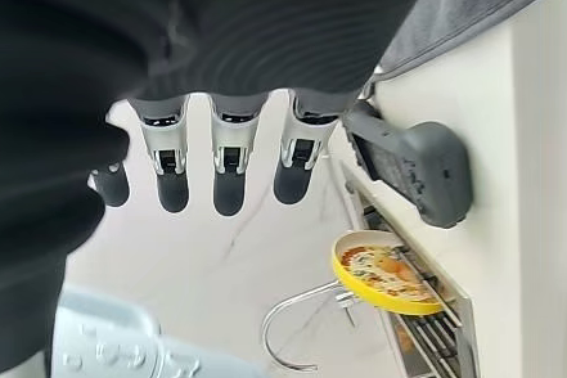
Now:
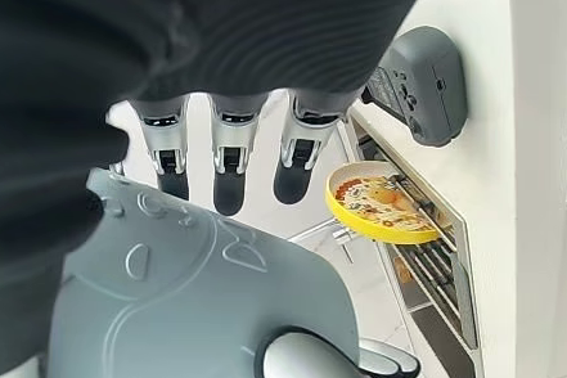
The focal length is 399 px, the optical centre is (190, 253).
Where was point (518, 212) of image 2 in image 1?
[522, 296]
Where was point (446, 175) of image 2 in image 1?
[451, 254]
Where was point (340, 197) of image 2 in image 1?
[345, 263]
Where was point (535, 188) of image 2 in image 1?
[538, 274]
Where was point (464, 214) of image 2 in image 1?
[469, 291]
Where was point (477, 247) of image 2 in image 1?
[481, 324]
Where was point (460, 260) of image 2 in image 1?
[465, 335]
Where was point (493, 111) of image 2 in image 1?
[496, 200]
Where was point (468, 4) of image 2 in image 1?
[473, 106]
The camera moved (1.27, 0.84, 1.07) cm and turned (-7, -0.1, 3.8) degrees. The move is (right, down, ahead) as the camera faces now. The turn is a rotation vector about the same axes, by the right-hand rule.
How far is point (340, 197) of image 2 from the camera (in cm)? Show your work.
Same point in image 1: (345, 263)
Lens distortion: small
Corrected for the turn = (345, 263) rotated by (7, 0.1, -3.8) degrees = (345, 204)
Disparity in y = 204 - 197 = 7 px, too small to triangulate
Depth by eye: about 61.1 cm
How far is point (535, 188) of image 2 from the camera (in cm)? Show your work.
Same point in image 1: (538, 274)
Lens distortion: small
Corrected for the turn = (538, 274) rotated by (7, 0.1, -3.8) degrees = (540, 202)
Disparity in y = 202 - 188 = 14 px
Pixels from centre = 202 - 253 = -51 px
Depth = (focal length * move down - pixels from centre * move ahead) / disparity = (399 * 0.84 - (-51) * 1.07) / 14 = (335.16 - (-54.57)) / 14 = 389.73 / 14 = 27.8 cm
